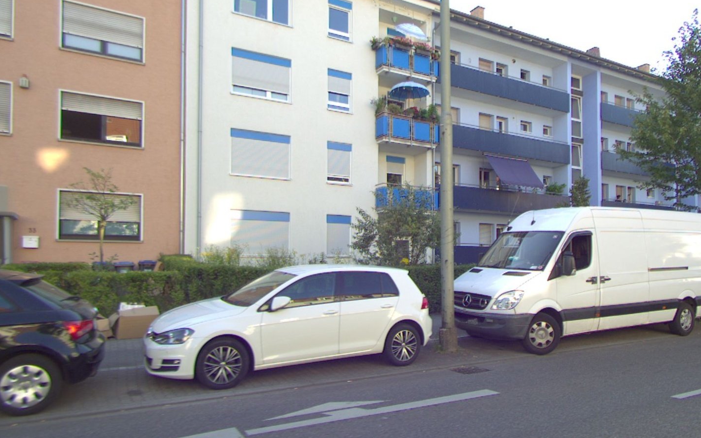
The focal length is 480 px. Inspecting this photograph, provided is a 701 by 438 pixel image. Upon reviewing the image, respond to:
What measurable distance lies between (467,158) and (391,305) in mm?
18498

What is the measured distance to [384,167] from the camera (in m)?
22.2

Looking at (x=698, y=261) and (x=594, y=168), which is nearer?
(x=698, y=261)

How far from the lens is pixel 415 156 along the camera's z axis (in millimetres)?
22544

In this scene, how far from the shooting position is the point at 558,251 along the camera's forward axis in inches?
368

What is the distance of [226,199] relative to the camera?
17842mm

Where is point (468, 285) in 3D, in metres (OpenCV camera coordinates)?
(2.11, 1.15, 8.46)

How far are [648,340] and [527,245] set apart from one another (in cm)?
284

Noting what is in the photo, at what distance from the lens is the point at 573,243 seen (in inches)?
356

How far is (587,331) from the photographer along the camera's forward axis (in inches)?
386

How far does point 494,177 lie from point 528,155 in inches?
78.8

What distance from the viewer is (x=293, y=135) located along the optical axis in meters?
19.1

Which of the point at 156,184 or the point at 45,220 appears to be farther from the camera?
the point at 156,184

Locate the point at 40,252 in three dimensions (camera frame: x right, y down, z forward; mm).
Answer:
(-9369, 1001, 15355)

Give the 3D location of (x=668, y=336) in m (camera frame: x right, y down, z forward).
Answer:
(6.32, 2.23, 9.06)

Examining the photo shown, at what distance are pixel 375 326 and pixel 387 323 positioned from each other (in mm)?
220

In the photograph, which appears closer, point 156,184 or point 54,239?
point 54,239

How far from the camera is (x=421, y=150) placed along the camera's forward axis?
72.4 feet

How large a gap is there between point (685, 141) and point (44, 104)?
18327 millimetres

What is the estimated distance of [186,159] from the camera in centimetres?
1732

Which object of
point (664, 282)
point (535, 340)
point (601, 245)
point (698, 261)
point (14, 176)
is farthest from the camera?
point (14, 176)

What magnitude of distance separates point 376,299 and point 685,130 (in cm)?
979

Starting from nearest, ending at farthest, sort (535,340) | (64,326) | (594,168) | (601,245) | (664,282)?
(64,326), (535,340), (601,245), (664,282), (594,168)
